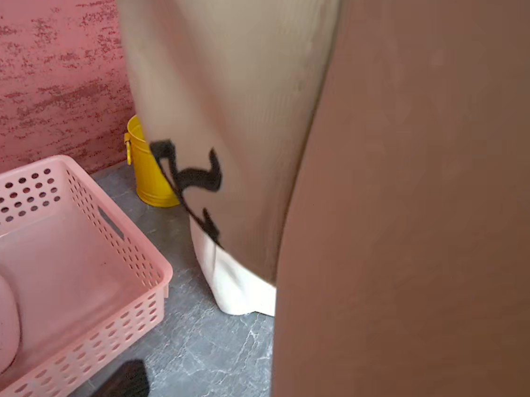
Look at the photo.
Looking through the wrist camera, on which side of the gripper would you find the yellow cup: left or right?
left
Which thirds line would the yellow cup have to cross the centre of the frame to reach: right or left?
right
If a hook dragged the pink basket @ (98,227) horizontally until it reached the nearer side edge of the picture, would it move right or left?
left
